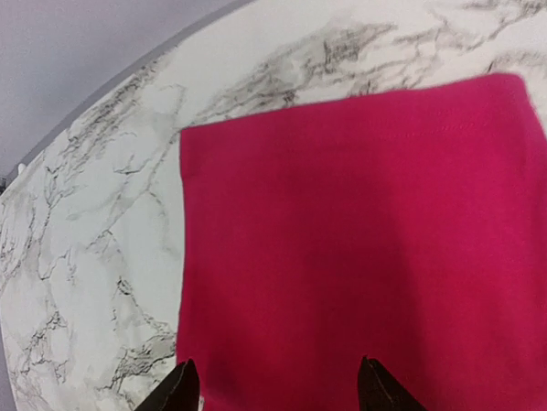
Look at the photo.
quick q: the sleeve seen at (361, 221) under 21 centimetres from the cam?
yes
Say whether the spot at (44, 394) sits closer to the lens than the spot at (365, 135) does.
no
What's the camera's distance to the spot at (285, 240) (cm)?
12.6 centimetres
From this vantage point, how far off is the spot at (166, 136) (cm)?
16.8 centimetres
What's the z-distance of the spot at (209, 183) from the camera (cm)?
14.6 centimetres
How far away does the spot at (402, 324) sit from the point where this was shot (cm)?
10.1 centimetres
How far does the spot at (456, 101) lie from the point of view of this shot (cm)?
10.8 centimetres
